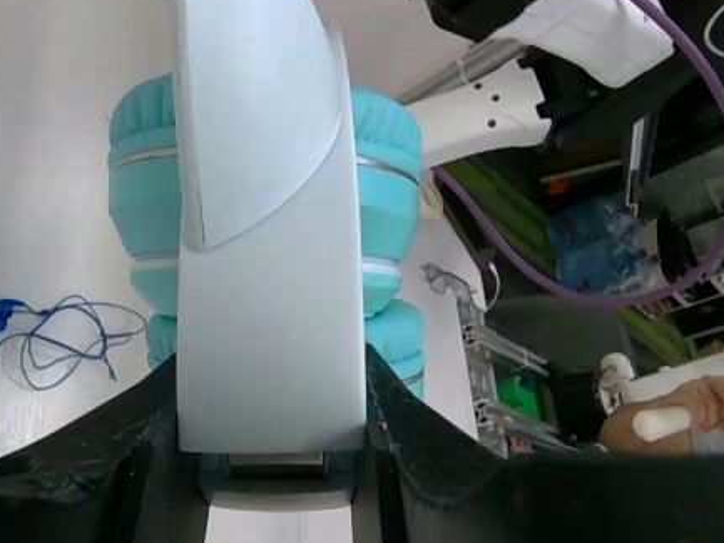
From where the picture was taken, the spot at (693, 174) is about 392.0 centimeters away.
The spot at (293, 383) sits 9.9 centimeters from the camera.
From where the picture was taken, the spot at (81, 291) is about 51.1 centimeters away.
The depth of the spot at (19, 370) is 44.6 centimeters.
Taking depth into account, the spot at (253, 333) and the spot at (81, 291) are 46.1 centimeters apart.
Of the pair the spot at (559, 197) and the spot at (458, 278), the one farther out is the spot at (559, 197).
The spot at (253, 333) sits 10.0 centimeters from the camera.
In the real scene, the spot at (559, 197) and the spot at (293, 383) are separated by 418.5 centimeters, point to point.
